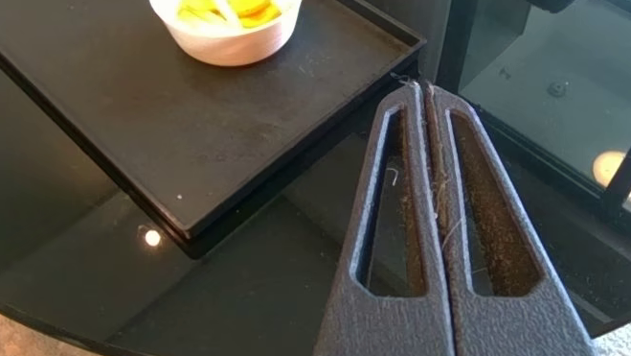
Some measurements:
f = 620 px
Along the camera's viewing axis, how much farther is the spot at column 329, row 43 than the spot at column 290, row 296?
11.3 centimetres.

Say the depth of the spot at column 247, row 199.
42.4 centimetres.

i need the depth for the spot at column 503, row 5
53.2 centimetres.

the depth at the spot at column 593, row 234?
39.7 centimetres.

